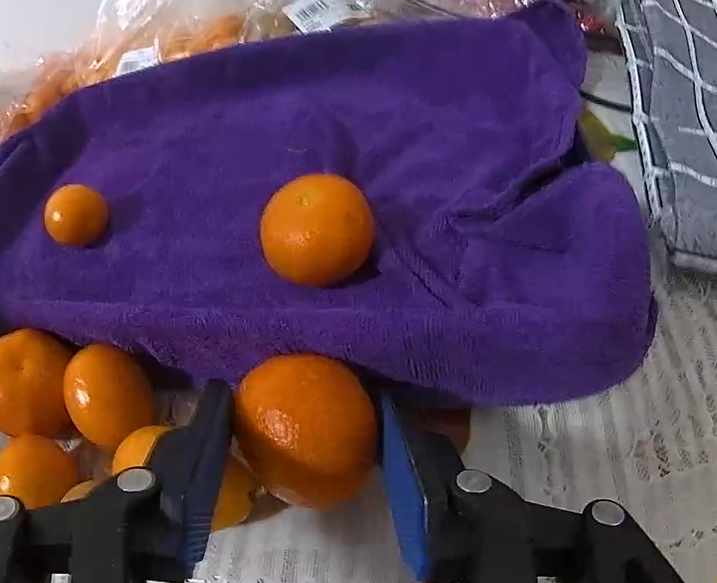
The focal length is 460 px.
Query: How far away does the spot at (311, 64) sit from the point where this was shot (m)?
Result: Looks like 0.252 m.
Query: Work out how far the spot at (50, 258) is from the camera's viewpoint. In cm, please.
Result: That's 20.5 cm.
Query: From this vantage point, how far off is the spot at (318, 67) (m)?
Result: That's 0.252 m.
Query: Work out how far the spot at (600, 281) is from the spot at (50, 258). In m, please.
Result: Roughly 0.249 m.
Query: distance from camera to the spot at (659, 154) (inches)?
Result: Roughly 6.2 in.
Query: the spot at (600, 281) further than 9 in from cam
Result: no
